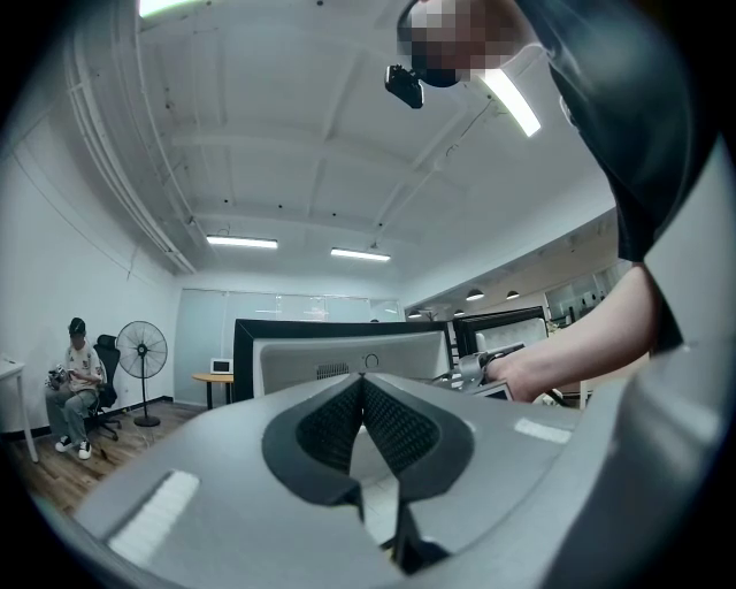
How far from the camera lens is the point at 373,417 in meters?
0.095

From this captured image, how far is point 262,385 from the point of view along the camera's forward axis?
0.178 m

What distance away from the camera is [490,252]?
3.268 meters

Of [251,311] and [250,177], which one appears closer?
[250,177]

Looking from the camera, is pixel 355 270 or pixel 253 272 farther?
pixel 355 270

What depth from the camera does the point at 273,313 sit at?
12.538ft

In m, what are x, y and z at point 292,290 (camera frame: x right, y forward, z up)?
(-1.943, 4.291, 0.091)

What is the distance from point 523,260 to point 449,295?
219.8 centimetres

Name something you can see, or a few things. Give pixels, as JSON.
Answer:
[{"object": "fridge", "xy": [346, 351]}]

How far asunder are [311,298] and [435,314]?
3.862m

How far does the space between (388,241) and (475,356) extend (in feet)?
15.178

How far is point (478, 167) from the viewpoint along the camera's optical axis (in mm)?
2454

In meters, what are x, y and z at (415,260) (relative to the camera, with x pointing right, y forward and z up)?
(1.500, 5.242, 1.044)

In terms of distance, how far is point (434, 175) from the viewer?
2.758 meters

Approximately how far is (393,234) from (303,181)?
259.1 centimetres

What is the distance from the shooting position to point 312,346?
217mm

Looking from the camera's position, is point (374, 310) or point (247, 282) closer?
point (247, 282)

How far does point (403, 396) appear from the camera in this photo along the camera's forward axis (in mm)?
79
